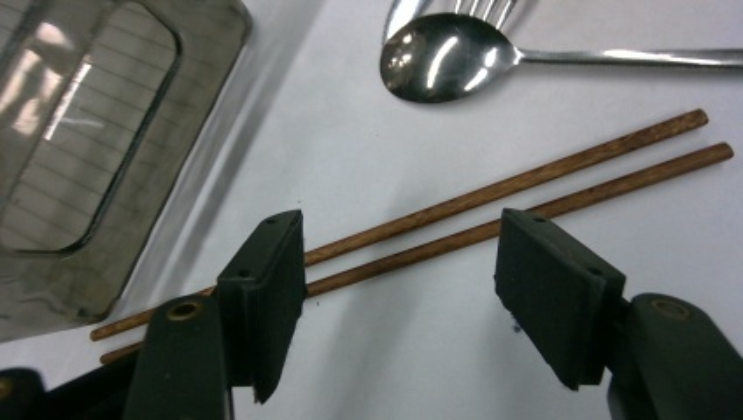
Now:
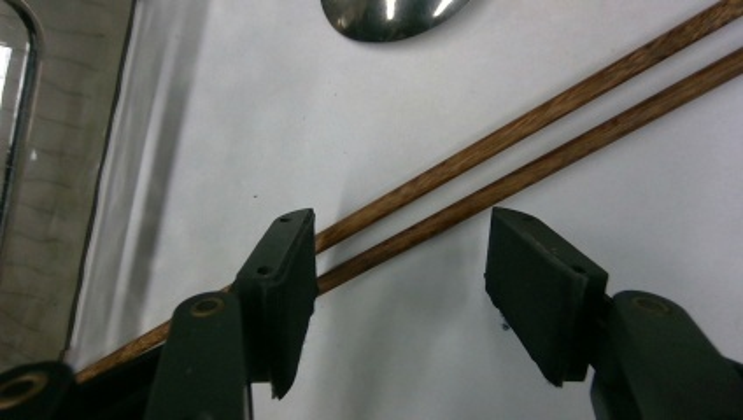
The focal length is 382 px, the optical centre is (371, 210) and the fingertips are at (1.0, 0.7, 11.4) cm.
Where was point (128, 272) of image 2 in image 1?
[183, 244]
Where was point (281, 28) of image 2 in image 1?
[345, 81]
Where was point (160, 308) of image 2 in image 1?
[201, 278]
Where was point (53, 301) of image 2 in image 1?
[119, 257]
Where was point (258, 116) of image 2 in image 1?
[315, 140]
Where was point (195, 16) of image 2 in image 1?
[283, 62]
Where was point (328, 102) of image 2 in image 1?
[371, 139]
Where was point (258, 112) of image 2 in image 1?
[315, 138]
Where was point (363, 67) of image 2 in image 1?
[403, 118]
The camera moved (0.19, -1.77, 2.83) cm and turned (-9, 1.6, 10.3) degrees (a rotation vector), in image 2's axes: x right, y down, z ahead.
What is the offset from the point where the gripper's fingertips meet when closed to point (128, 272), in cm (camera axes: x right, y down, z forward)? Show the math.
In image 1: (183, 244)
Lens distortion: small
With the camera's turn undone = (183, 244) rotated by (9, -1.6, -10.3) degrees = (175, 218)
Disparity in y = 218 − 272 = -54 px
Pixels from centre = 218 − 210 = 8 px
Depth = (focal length × move down − pixels from centre × move ahead) ÷ disparity = (382 × (-1.77) − 8 × 2.83) ÷ (-54) = (-676.14 − 22.64) ÷ (-54) = -698.78 ÷ (-54) = 12.9 cm
Right of the camera = (x − centre x) × depth ÷ focal length = (128 − 371) × 12.9 ÷ 382 = -8.2 cm
Down from the camera = (y − centre y) × depth ÷ focal length = (272 − 210) × 12.9 ÷ 382 = 2.1 cm
From the fingertips = (right, down, depth) − fingertips = (-8.2, 2.1, 12.9) − (1.0, 0.7, 11.4) = (-9.2, 1.4, 1.5) cm
Between the fingers? no
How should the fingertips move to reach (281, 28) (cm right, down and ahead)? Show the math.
In image 1: (345, 81)
Lens distortion: small
With the camera's turn undone = (345, 81) rotated by (9, -1.6, -10.3) degrees = (302, 18)
Disparity in x = 302 − 281 = 21 px
Pixels from centre = 302 − 371 = -69 px
Depth = (focal length × move right − pixels from centre × move ahead) ÷ disparity = (382 × 0.19 − (-69) × 2.83) ÷ 21 = (72.58 − (-195.27)) ÷ 21 = 267.85 ÷ 21 = 12.8 cm
Right of the camera = (x − centre x) × depth ÷ focal length = (281 − 371) × 12.8 ÷ 382 = -3.0 cm
Down from the camera = (y − centre y) × depth ÷ focal length = (28 − 210) × 12.8 ÷ 382 = -6.1 cm
From the fingertips = (right, down, depth) − fingertips = (-3.0, -6.1, 12.8) − (1.0, 0.7, 11.4) = (-4.0, -6.8, 1.4) cm
Between the fingers? no
